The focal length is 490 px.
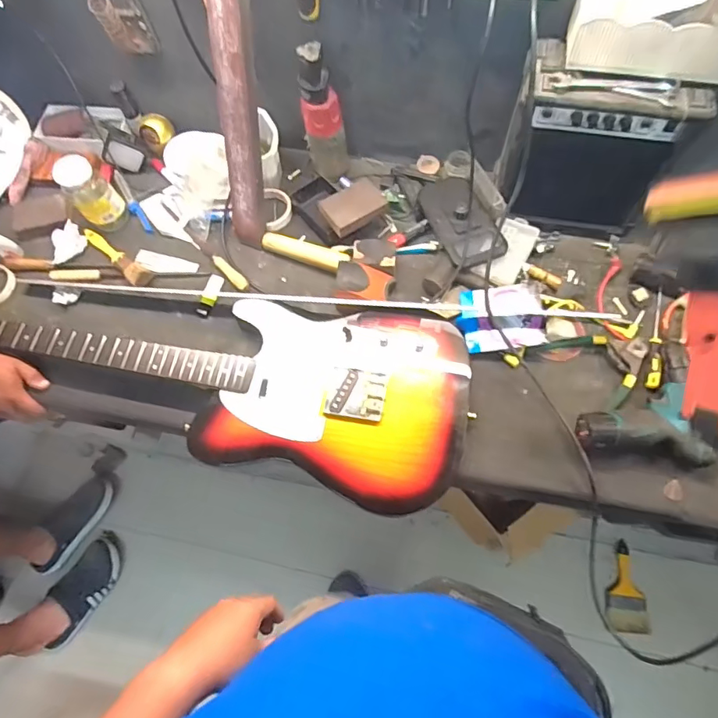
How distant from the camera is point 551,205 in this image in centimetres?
84.4

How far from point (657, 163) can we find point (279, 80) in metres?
0.637

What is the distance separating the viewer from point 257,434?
28.31 inches

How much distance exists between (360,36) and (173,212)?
18.12 inches

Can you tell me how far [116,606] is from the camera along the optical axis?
1.415m

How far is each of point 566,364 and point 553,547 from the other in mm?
791

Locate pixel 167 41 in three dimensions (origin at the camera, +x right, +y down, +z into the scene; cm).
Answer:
(-32.7, -54.2, 83.4)

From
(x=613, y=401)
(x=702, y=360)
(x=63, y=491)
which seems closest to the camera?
(x=702, y=360)

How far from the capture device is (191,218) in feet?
3.049

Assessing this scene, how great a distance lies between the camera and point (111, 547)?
1419 millimetres

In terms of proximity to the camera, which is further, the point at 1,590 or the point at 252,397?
the point at 1,590

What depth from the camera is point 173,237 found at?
0.924 meters

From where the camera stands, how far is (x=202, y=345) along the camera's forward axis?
0.837 metres

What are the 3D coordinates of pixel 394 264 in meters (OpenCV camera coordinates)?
(0.060, -0.159, 0.821)

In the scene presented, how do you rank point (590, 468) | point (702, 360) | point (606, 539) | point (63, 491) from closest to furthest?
point (702, 360) < point (590, 468) < point (606, 539) < point (63, 491)

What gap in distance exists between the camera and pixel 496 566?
1.357m

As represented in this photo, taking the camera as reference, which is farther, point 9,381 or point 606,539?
point 606,539

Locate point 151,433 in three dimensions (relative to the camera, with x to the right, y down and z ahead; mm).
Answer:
(-646, 232, 1523)

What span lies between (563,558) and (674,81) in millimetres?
1169

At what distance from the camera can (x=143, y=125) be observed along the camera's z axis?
963mm

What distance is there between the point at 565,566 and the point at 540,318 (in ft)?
2.948

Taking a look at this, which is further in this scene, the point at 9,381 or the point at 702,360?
the point at 9,381

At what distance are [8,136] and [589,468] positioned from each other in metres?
1.199
